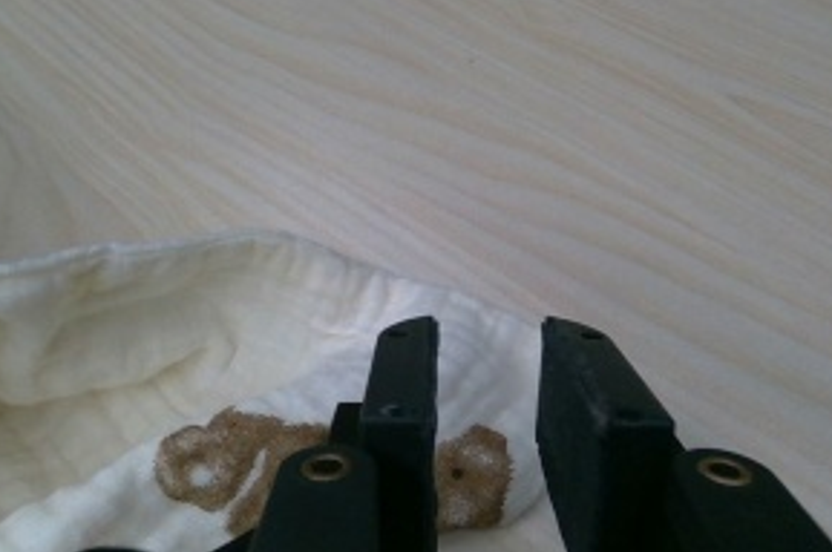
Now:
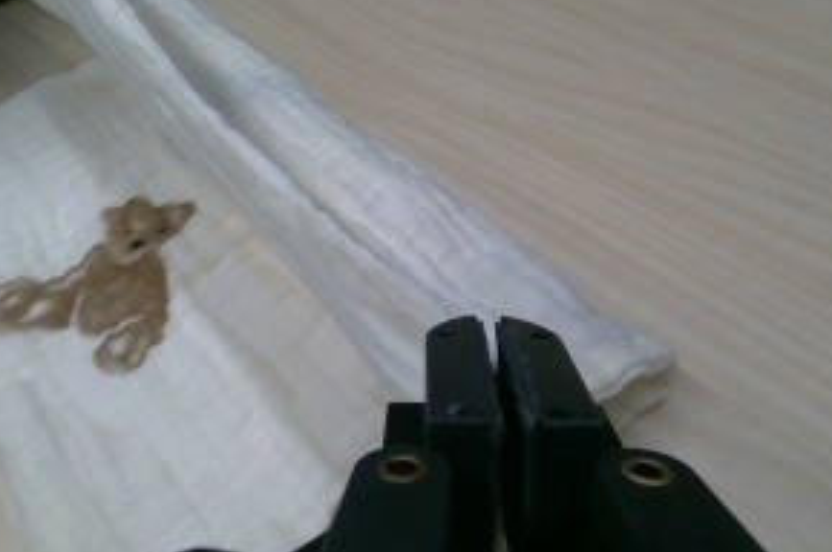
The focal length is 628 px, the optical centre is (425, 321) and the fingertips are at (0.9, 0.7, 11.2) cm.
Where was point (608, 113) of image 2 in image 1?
[442, 140]
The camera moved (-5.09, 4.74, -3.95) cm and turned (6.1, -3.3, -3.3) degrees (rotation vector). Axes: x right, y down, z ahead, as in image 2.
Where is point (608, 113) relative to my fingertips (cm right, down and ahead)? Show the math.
In image 1: (442, 140)
Lens distortion: small
Without the rotation = (442, 140) rotated by (-6.1, 3.3, 3.3) degrees = (486, 212)
Shift in x = 486 − 608 = -122 px
Pixels from centre = 486 − 425 = 61 px
Depth = (focal length × move right − pixels from centre × move ahead) ÷ shift = (628 × (-5.09) − 61 × (-3.95)) ÷ (-122) = (-3196.52 − (-240.95)) ÷ (-122) = -2955.57 ÷ (-122) = 24.2 cm
Right of the camera = (x − centre x) × depth ÷ focal length = (608 − 425) × 24.2 ÷ 628 = 7.1 cm
Down from the camera = (y − centre y) × depth ÷ focal length = (113 − 321) × 24.2 ÷ 628 = -8.0 cm
Offset = (right, down, depth) − fingertips = (7.1, -8.0, 24.2) − (0.9, 0.7, 11.2) = (6.2, -8.7, 13.0) cm
Would the fingertips close on that exact spot? no
